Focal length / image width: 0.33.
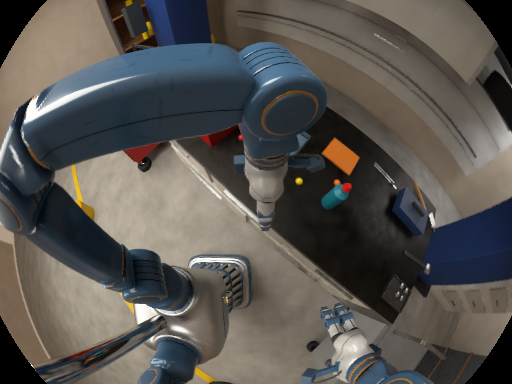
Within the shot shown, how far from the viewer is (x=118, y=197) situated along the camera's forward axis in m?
1.604

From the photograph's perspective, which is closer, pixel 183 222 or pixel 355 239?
pixel 355 239

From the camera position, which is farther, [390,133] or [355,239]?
[390,133]

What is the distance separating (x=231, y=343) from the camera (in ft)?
3.704

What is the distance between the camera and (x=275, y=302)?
1.292 m

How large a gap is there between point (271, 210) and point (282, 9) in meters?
3.161

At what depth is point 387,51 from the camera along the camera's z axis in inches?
45.88

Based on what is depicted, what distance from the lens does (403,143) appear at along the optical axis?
1.997 metres

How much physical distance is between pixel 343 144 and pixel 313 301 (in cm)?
134.6

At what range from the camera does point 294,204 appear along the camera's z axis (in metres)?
0.752

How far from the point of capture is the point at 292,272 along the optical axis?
139.2 cm

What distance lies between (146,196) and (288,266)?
5.347ft

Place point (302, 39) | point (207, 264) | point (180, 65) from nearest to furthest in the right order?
point (180, 65) < point (207, 264) < point (302, 39)

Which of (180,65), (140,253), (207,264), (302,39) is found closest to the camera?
(180,65)

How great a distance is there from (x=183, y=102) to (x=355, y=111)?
9.445 feet

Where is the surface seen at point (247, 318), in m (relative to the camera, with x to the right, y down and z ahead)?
(-0.076, 1.125, 1.233)

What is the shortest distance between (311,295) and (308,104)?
1.638 metres

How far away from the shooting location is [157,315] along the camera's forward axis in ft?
1.251

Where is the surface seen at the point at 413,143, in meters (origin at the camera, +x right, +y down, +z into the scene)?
(2.564, -0.790, 1.867)

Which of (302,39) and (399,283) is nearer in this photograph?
(399,283)

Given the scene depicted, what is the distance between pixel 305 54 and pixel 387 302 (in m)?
3.320

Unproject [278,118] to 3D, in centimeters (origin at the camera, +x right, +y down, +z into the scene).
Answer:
(1.6, -5.2, 11.3)

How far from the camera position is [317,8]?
1.256 metres
